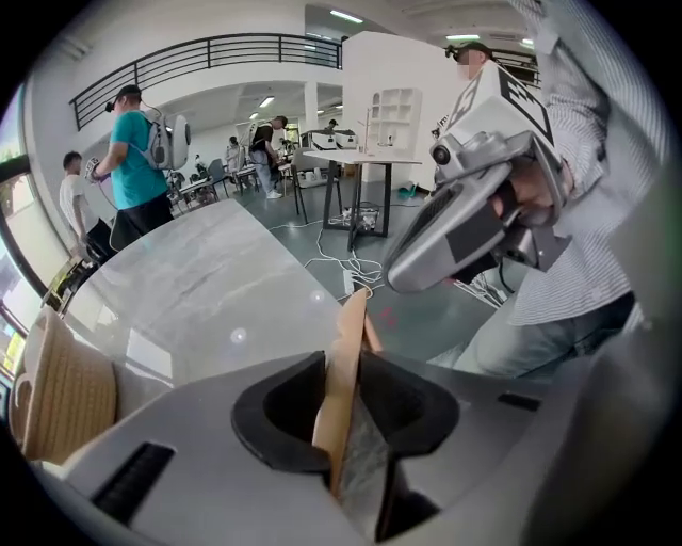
<question>The spot at pixel 217,157 nearer to the lens than the spot at pixel 307,204?</question>
<answer>no</answer>
<question>Find the distance between the spot at pixel 448,320 and the camera.</question>
<answer>approximately 0.95 metres</answer>
<question>Judging from the image, how far is the spot at pixel 234,191 from the spot at pixel 307,204?</question>
<answer>approximately 2.40 metres</answer>
<question>Need depth of the spot at pixel 327,259 from the camera.</question>
<answer>approximately 1.37 metres</answer>
<question>closer one? the spot at pixel 214,146 / the spot at pixel 289,348</question>
<answer>the spot at pixel 289,348</answer>
<question>How far does the camera sit from the spot at pixel 234,191?</question>
<answer>approximately 3.22 metres</answer>
<question>What is the Euclidean distance between the spot at pixel 327,259 and the spot at pixel 217,157?</question>
<answer>approximately 6.62 metres</answer>
